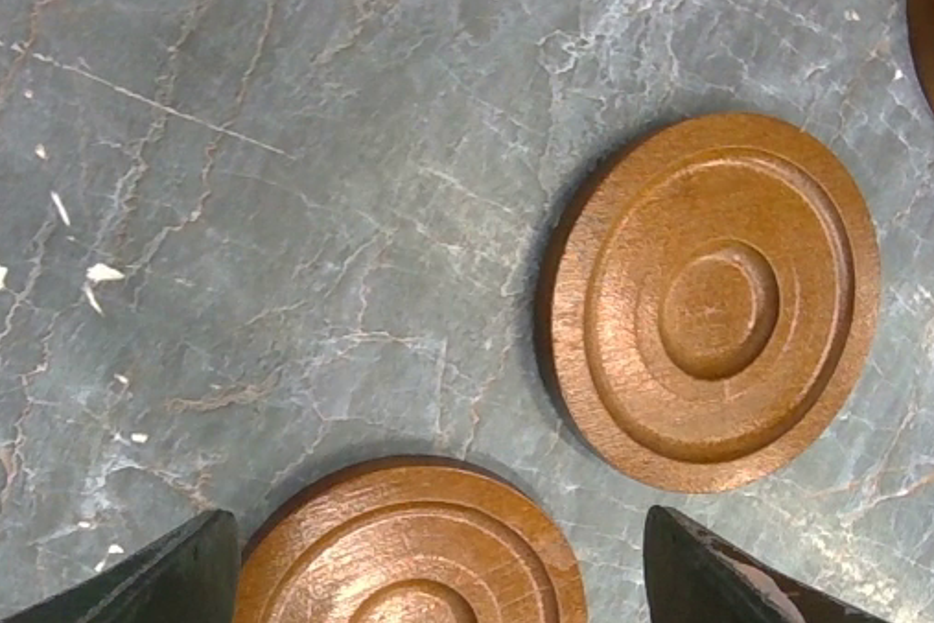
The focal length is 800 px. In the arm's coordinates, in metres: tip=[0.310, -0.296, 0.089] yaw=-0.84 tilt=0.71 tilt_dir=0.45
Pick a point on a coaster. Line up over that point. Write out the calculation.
Coaster: at (409, 616)
Where the gripper would land: (374, 438)
Offset right in the image ≈ 0.009 m
Offset up in the image ≈ -0.052 m
Image right, in the arm's axes = (cos(yaw), sin(yaw)) = (cos(-0.84), sin(-0.84)) = (0.667, -0.745)
Image up, in the arm's axes = (-sin(yaw), cos(yaw)) = (0.745, 0.667)
Move = offset right × image right + offset up × image up = 0.009 × (0.667, -0.745) + (-0.052) × (0.745, 0.667) = (-0.033, -0.041) m
Goal = tip + move = (0.310, -0.296) + (-0.033, -0.041) = (0.277, -0.337) m
Distance to move = √((-0.033)² + (-0.041)²) = 0.053 m
Lined up already (within 0.02 m)? 0.053 ≥ 0.02, so no
